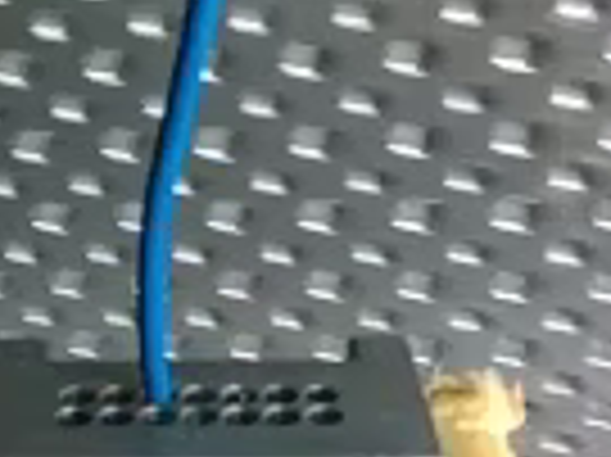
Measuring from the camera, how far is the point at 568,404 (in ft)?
1.046

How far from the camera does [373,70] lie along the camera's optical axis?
0.868 ft

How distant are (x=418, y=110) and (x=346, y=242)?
0.038 metres

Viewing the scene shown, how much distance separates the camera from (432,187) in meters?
0.282

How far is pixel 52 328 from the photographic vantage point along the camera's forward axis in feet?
1.056

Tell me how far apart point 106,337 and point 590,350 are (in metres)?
0.111

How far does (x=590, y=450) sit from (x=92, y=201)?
0.131 metres

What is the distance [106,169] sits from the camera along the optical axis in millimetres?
288

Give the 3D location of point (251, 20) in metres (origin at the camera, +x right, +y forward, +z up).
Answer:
(-0.010, 0.262, 0.040)

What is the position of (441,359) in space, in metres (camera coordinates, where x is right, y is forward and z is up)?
(0.031, 0.315, -0.030)

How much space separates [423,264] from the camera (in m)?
0.295

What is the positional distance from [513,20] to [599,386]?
0.325 feet

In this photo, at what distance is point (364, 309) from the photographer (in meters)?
0.307

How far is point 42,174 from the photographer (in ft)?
0.952

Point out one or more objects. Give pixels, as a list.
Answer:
- connector (196, 436)
